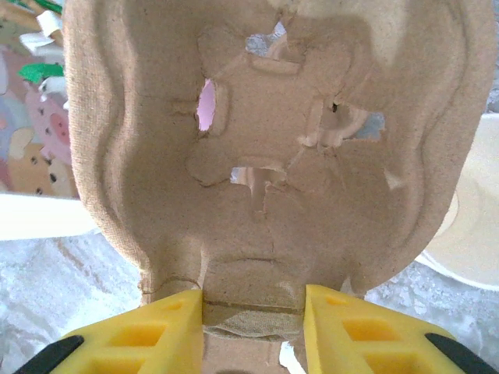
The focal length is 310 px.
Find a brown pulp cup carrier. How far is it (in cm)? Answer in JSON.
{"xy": [320, 206], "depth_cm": 9.9}
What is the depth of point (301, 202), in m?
0.102
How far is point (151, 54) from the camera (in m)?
0.077
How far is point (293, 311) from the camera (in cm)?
9.0
